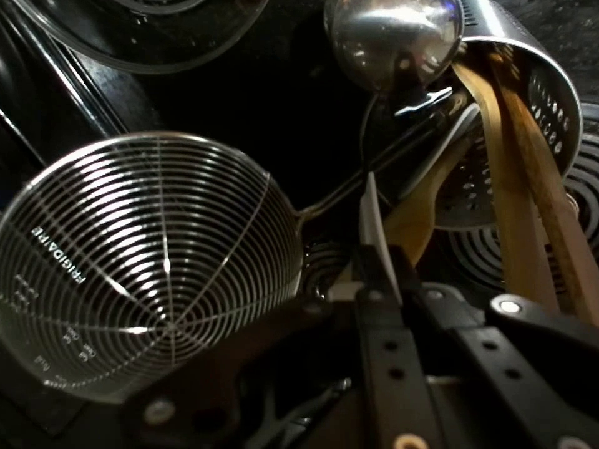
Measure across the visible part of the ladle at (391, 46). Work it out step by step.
Physical size ≈ 5.6 cm
Endpoints: (332, 46), (458, 46)
Size in pixels = 458 − 332 = 126 px
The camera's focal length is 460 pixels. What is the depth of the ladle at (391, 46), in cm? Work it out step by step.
Distance from the camera = focal length × physical size ÷ size in pixels = 460 × 5.6 ÷ 126 = 20.4 cm
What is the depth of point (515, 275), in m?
0.229
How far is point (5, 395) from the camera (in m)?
0.358
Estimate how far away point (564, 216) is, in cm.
23.0
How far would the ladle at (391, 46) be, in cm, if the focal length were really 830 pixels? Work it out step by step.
Distance from the camera = focal length × physical size ÷ size in pixels = 830 × 5.6 ÷ 126 = 36.9 cm
